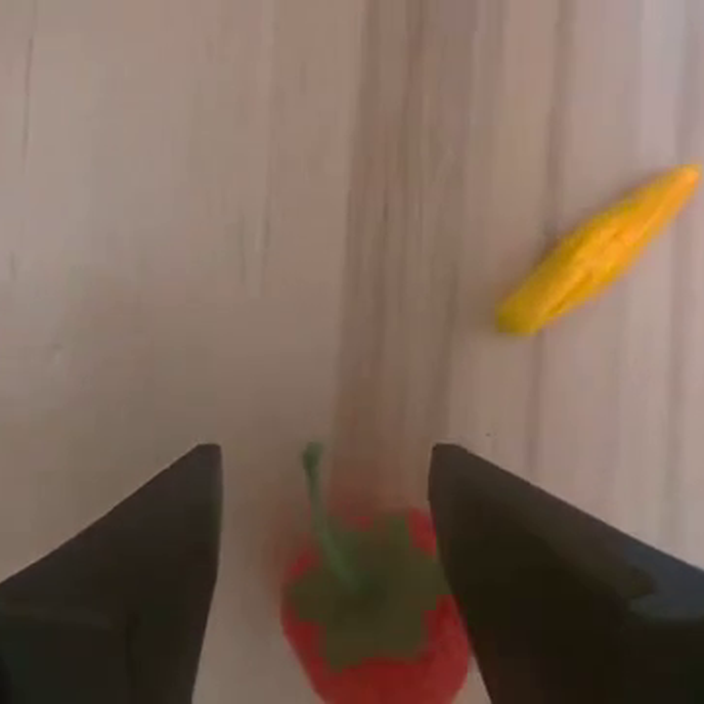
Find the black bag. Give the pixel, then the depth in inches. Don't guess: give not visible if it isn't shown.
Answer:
not visible
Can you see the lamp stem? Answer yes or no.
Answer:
No
